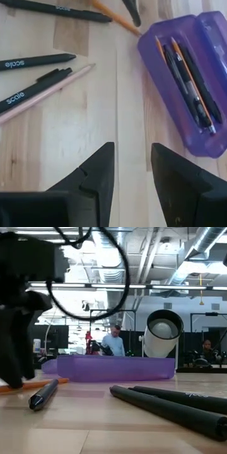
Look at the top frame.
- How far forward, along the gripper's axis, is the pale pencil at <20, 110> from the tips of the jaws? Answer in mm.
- 99 mm
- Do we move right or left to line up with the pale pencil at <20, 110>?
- left
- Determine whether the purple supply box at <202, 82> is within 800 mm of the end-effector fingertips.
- yep
